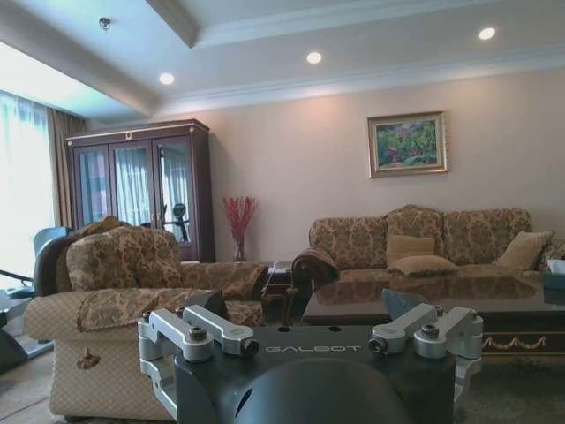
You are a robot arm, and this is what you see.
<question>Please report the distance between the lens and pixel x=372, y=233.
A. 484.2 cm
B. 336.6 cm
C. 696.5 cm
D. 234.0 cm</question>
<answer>B. 336.6 cm</answer>
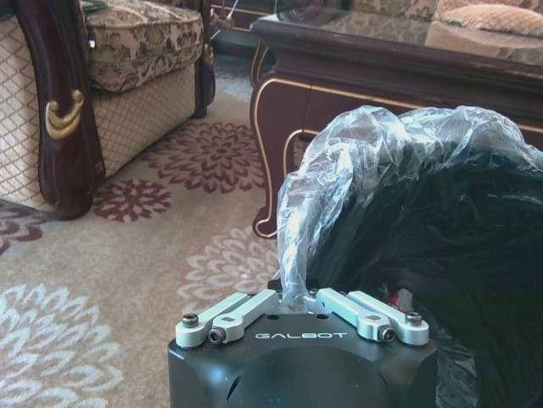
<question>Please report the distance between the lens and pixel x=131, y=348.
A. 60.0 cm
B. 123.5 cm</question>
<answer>A. 60.0 cm</answer>
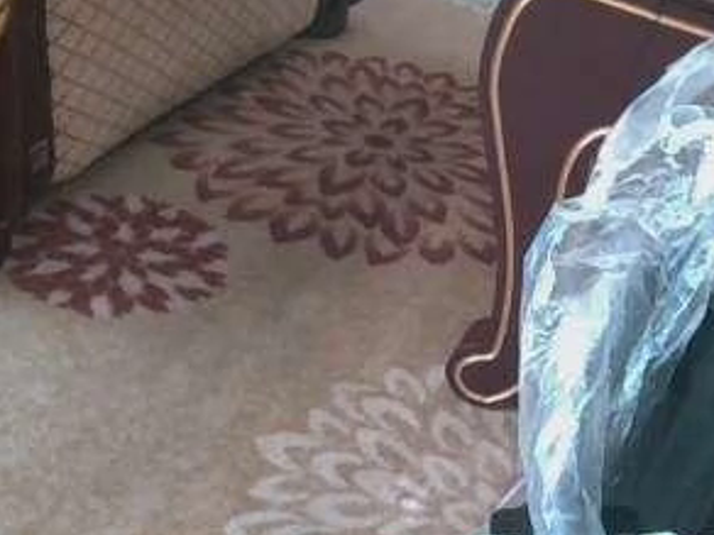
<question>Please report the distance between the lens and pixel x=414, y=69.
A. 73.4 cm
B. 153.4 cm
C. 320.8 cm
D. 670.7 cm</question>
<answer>B. 153.4 cm</answer>
